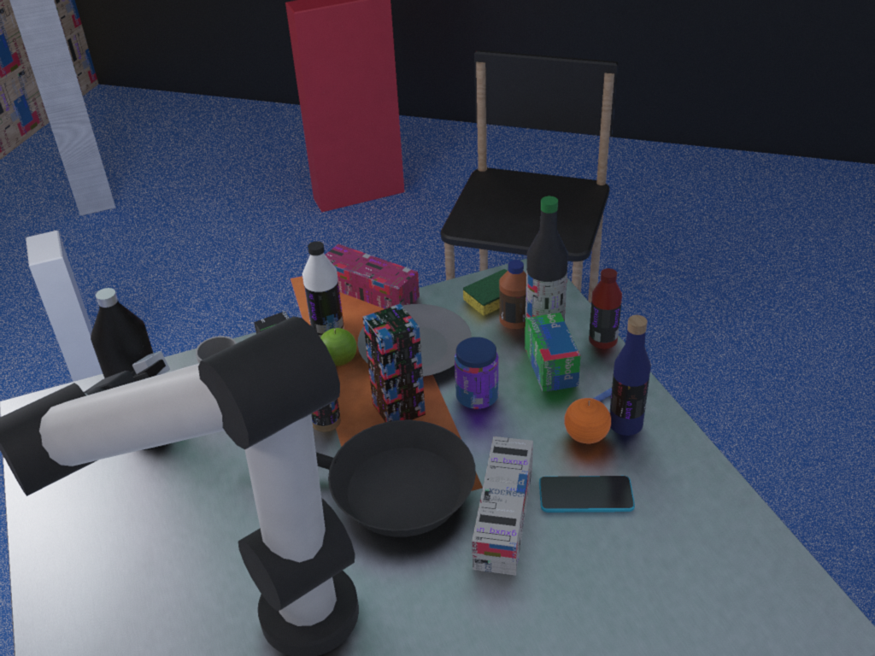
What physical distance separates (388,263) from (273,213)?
1900mm

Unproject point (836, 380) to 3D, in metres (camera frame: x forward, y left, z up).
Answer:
(2.893, -1.207, -0.159)

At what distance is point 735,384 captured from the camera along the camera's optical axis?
2.896 meters

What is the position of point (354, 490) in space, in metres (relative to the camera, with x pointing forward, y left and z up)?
(1.578, 0.138, -0.269)

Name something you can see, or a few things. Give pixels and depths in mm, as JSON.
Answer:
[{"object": "box", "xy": [552, 352], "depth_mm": 1717}]

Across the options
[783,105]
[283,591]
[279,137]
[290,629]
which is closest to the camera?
[283,591]

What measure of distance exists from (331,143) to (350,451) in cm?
219.1

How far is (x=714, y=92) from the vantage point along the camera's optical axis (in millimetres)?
3877

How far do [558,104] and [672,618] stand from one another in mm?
1821

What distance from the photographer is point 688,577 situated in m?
1.423

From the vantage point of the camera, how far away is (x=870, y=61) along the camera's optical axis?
3625 millimetres

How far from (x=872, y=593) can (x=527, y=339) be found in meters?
1.189

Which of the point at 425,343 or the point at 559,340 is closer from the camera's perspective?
the point at 559,340

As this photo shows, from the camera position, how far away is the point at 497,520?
1.434 meters

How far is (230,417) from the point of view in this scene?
1050 mm

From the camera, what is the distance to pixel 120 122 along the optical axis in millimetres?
4439

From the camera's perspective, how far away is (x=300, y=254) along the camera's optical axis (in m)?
3.534

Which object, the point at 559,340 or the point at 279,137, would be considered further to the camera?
the point at 279,137
